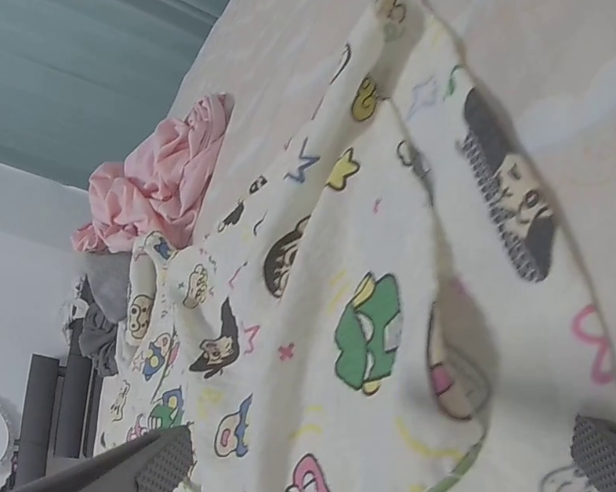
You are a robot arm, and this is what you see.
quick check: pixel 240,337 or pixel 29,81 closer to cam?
Pixel 240,337 sits closer.
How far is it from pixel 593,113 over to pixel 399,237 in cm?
Roughly 8.0 cm in a straight line.
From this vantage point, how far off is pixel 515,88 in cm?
I'd say 11.9 cm.
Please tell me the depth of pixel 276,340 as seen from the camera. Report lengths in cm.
Looks like 19.5 cm.
